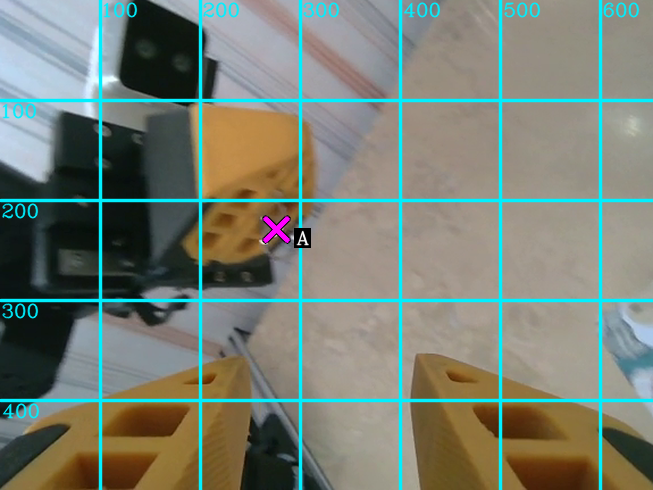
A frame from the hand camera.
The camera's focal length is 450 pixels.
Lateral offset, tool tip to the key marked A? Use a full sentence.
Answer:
Compared with the fingertips, the key marked A sits off to the side by 22 millimetres left.
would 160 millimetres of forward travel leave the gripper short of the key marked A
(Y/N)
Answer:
N
